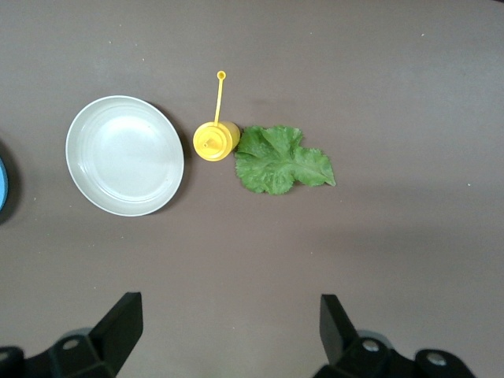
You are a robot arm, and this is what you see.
What's the actual width across the lettuce leaf seen at (272, 161), in cm? Return JSON. Answer: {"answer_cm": 10.5}
Find the distance between the lettuce leaf seen at (272, 161) and the camera. In cm, please. Return JSON. Answer: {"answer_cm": 49.8}
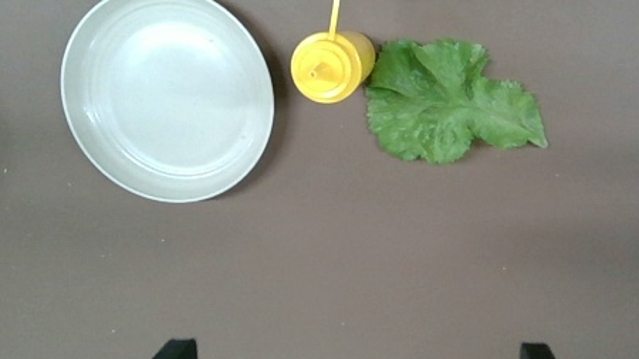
Find the distance between the cream-white plate seen at (166, 88) and the camera. In cm, please. Return JSON. Answer: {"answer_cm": 51.4}
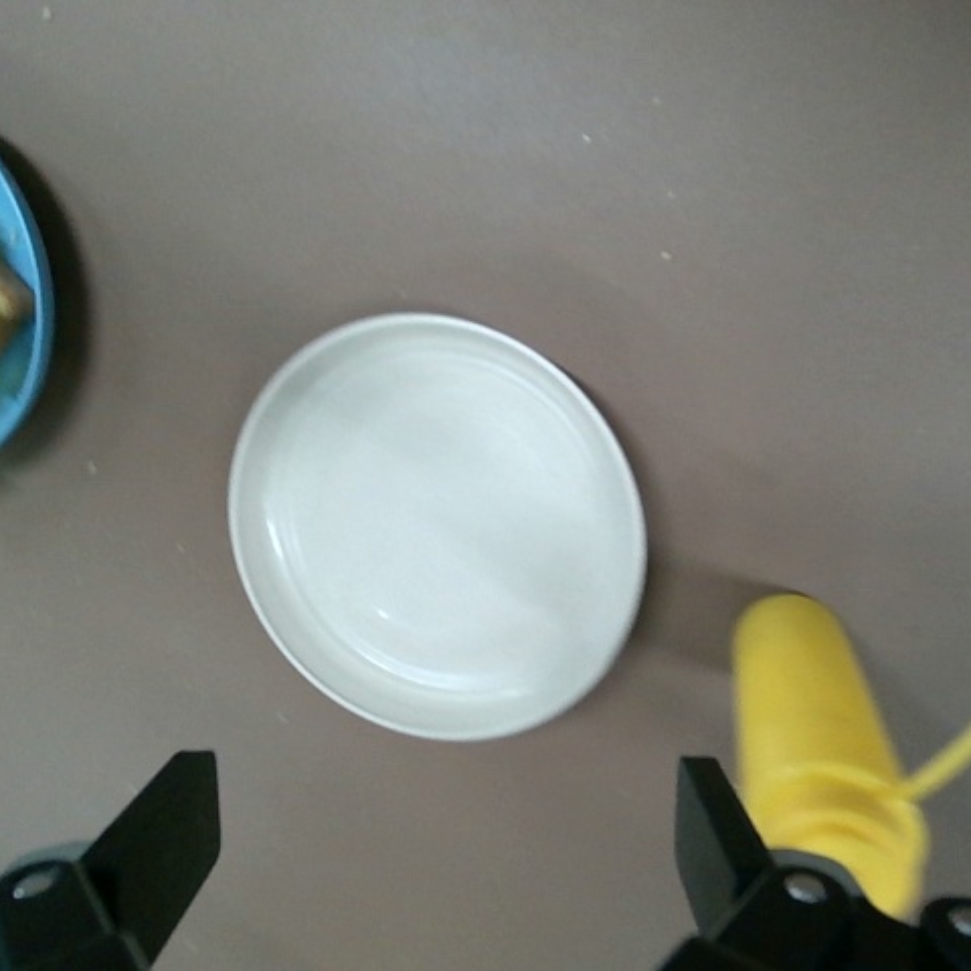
Find the distance between the yellow squeeze bottle seen at (828, 789) and the camera. In cm, please. Return JSON. Answer: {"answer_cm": 21.3}
